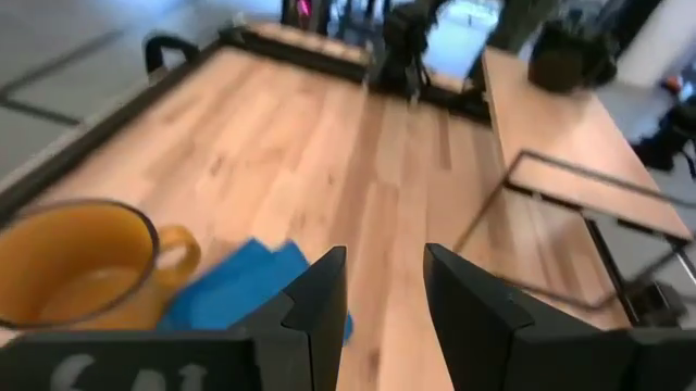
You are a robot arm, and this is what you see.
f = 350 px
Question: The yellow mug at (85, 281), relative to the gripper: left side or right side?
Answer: Left

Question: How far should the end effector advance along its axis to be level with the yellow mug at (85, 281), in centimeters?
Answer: 18.0 centimeters

